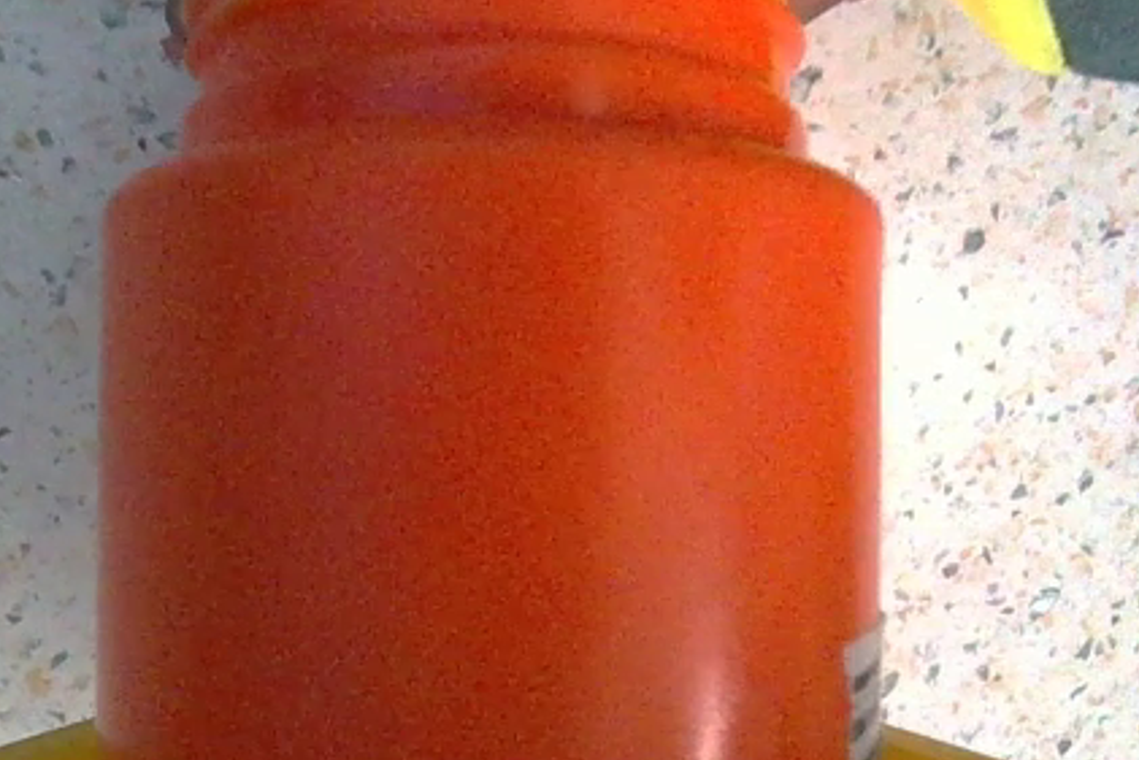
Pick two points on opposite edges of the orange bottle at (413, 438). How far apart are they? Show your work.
Actual size ≈ 4.5 cm
Edge pixels: (101, 436), (877, 443)
Apparent size = √((877 - 101)² + (443 - 436)²) = 776 px
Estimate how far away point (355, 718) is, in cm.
5.0
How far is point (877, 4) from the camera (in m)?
0.142
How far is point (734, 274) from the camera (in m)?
0.053
